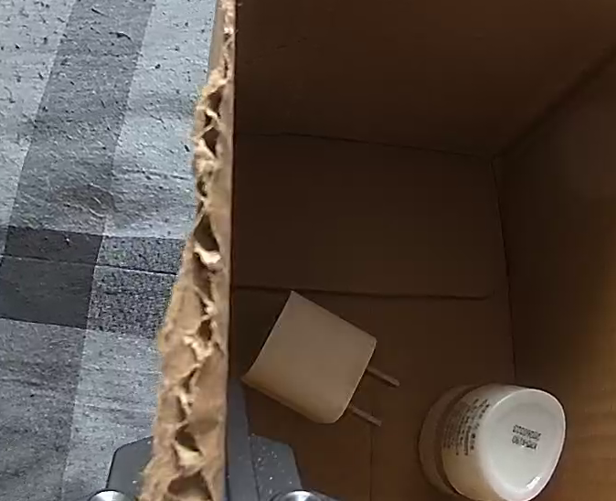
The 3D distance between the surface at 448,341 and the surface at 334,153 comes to 9.8 centimetres.
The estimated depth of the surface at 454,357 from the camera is 23.9 centimetres.
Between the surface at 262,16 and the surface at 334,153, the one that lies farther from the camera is the surface at 334,153.
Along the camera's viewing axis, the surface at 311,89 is 21.6 centimetres out.
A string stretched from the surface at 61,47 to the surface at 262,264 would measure 14.9 centimetres.
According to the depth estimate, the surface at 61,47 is 24.7 centimetres from the camera.
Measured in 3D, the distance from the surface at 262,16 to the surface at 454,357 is 16.1 centimetres.
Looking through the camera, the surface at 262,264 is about 23.0 centimetres away.
